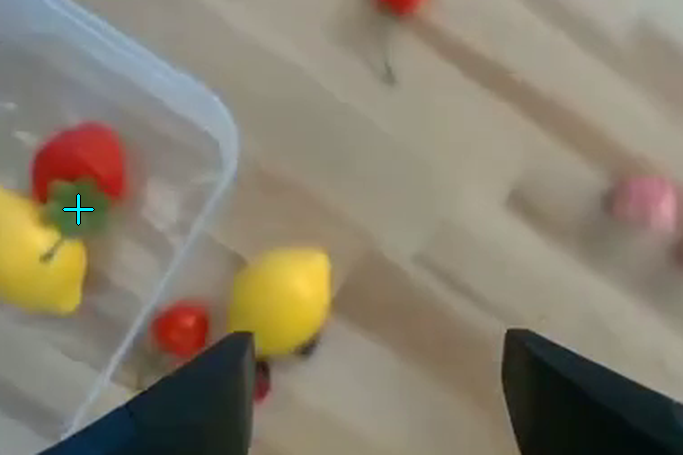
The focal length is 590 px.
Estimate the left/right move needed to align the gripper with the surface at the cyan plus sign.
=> left by 0.123 m
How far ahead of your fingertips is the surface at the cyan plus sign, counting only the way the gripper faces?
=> 0.155 m
